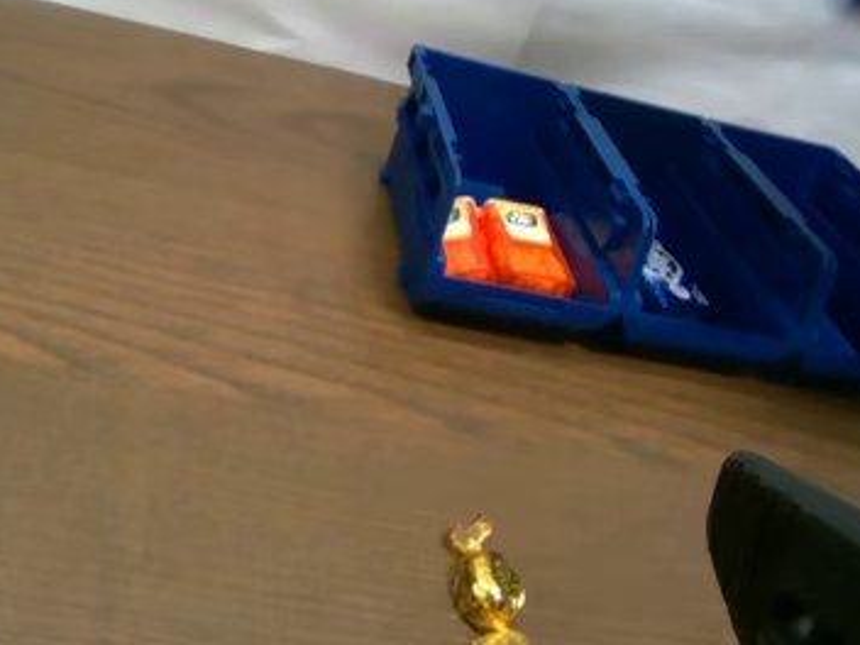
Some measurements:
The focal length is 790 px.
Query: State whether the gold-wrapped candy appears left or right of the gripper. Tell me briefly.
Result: Right, as far as I can tell.
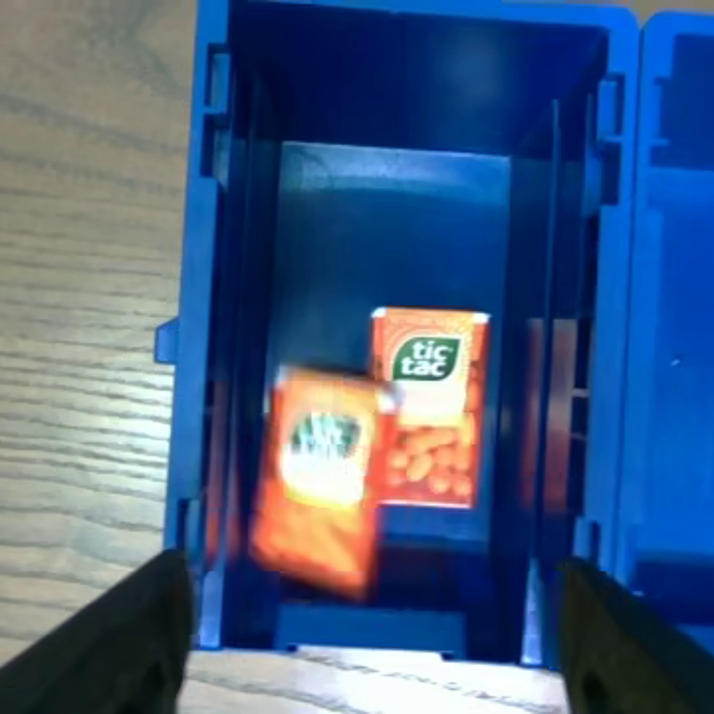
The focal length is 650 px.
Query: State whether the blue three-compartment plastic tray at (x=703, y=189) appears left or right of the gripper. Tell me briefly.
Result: Right, as far as I can tell.
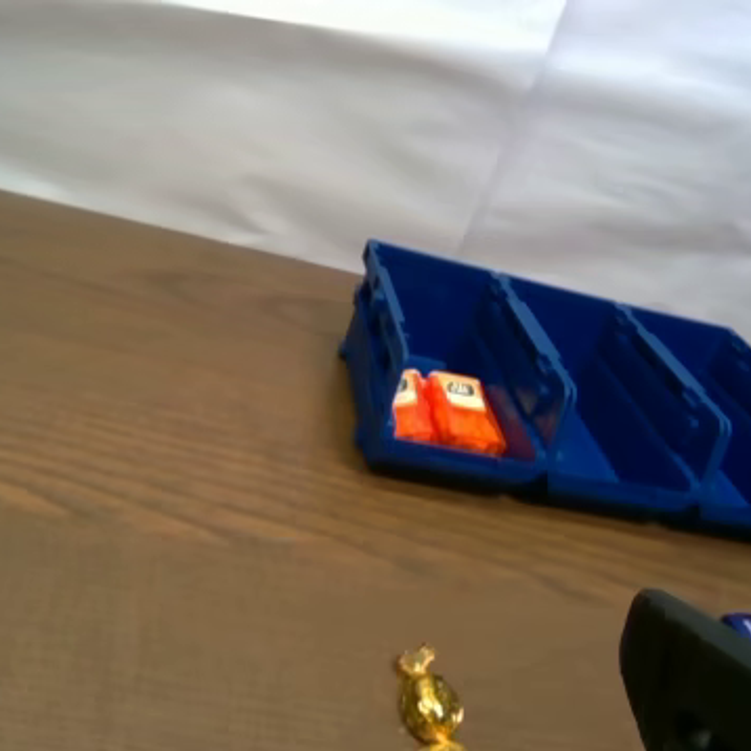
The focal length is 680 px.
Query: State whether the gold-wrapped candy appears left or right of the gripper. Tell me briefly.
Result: Right, as far as I can tell.
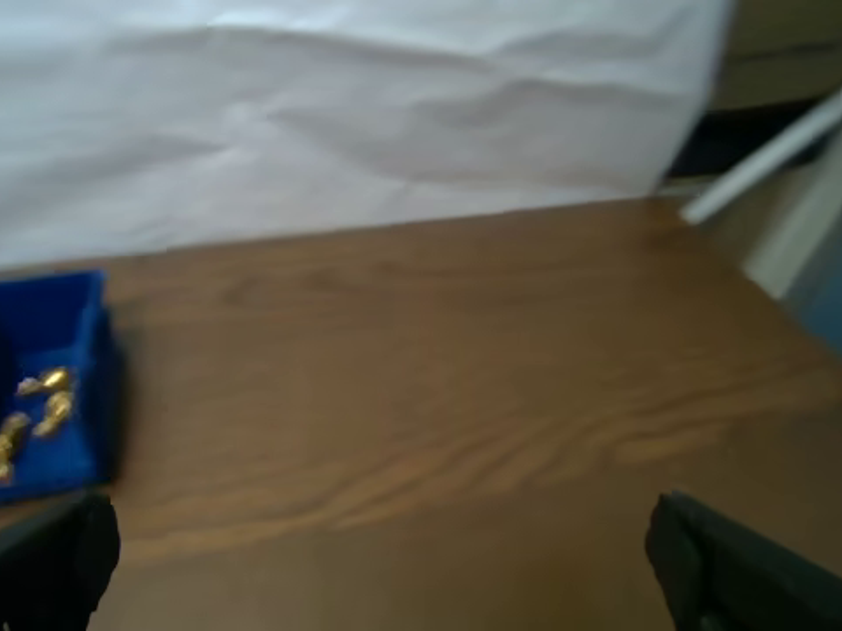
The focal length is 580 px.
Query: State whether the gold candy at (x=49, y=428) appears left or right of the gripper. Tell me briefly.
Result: Left, as far as I can tell.
